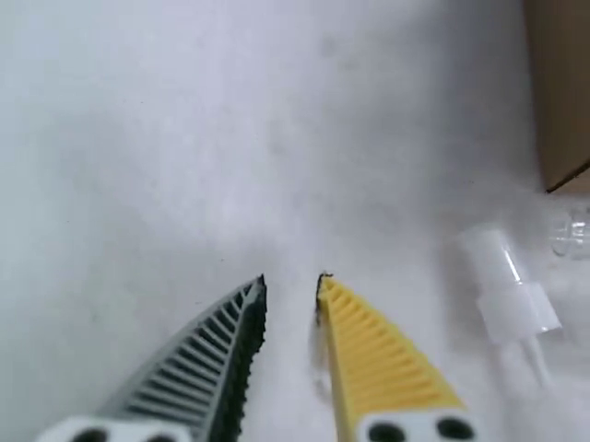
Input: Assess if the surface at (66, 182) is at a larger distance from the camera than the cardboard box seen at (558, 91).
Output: yes
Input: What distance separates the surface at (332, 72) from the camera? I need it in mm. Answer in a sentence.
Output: I'd estimate 194 millimetres.
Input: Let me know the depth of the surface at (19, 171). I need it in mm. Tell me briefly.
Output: Around 200 millimetres.
